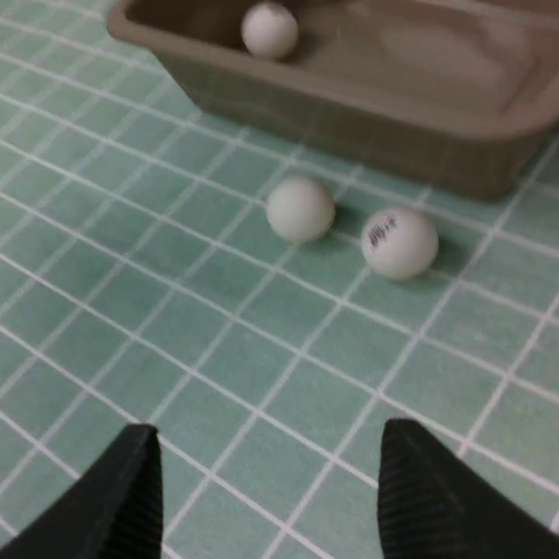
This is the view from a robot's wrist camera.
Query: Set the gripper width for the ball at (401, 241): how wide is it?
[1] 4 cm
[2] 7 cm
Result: [1]
